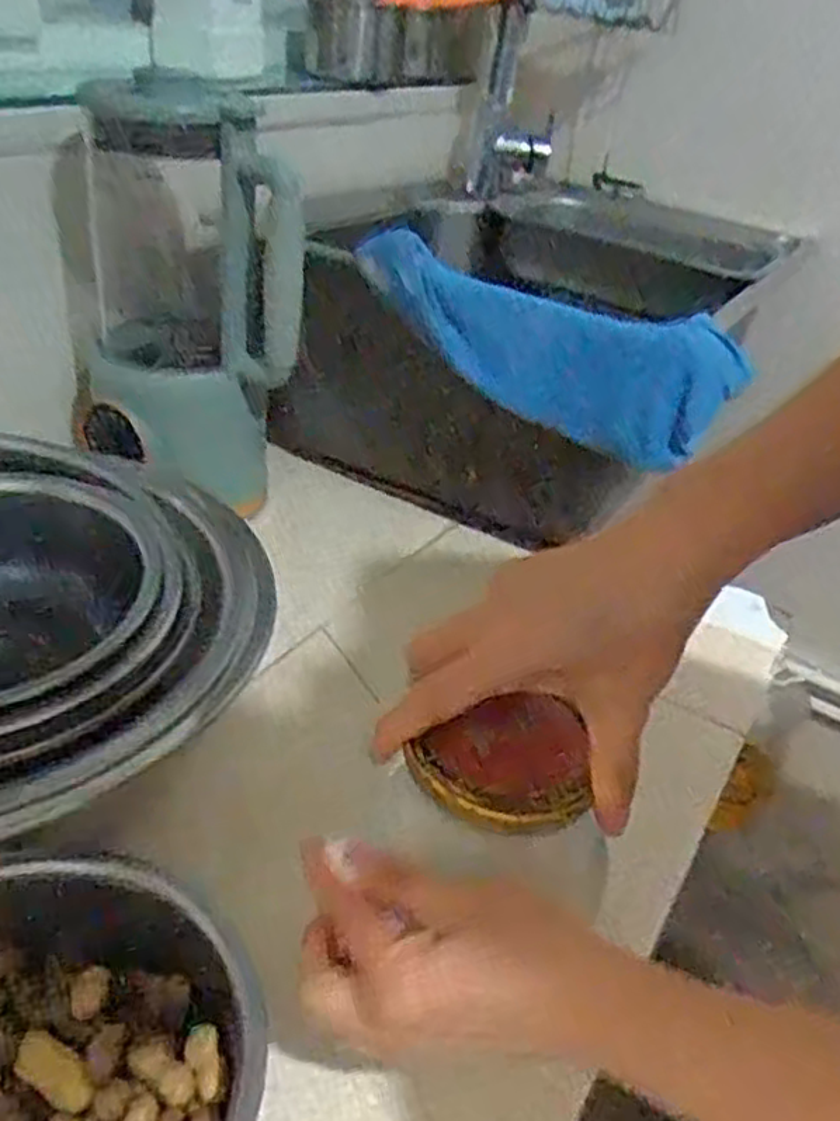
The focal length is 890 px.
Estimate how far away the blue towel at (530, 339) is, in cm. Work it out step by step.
Edges: (357, 263), (750, 377)
Physical size ~ 33.6 cm
Size in pixels = sqrt((750 - 357)**2 + (377 - 263)**2) = 409 px
Distance from the camera = focal length * physical size / size in pixels = 890 * 33.6 / 409 = 73.1 cm
